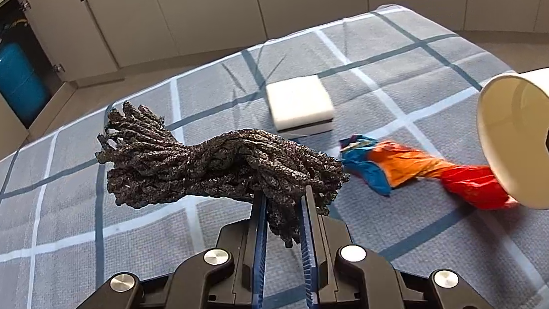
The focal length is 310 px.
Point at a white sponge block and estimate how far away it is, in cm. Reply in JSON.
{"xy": [300, 105], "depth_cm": 27.7}
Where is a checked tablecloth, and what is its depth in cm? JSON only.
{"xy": [83, 232], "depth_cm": 24.6}
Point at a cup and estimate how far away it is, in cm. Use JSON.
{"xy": [539, 133], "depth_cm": 11.9}
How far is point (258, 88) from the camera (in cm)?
34.4
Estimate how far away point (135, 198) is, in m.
0.132
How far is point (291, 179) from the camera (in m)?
0.107
